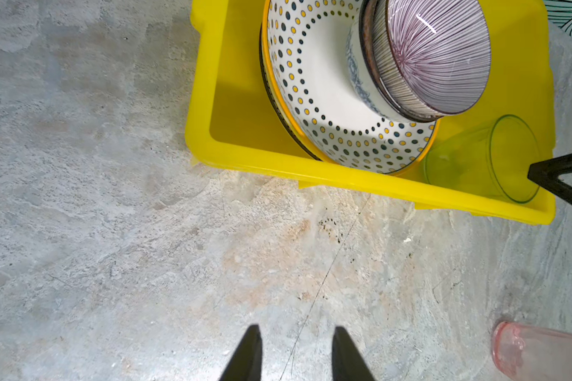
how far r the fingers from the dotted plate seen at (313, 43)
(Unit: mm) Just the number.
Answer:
241
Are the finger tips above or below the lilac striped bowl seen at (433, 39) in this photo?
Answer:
Below
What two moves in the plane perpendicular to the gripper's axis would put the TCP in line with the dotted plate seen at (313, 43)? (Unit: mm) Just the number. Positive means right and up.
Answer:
(+21, +69)
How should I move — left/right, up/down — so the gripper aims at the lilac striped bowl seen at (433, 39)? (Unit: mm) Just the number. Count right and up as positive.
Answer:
(+129, +73)
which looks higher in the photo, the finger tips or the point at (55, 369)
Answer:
The finger tips
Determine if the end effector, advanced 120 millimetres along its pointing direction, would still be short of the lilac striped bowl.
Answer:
Yes
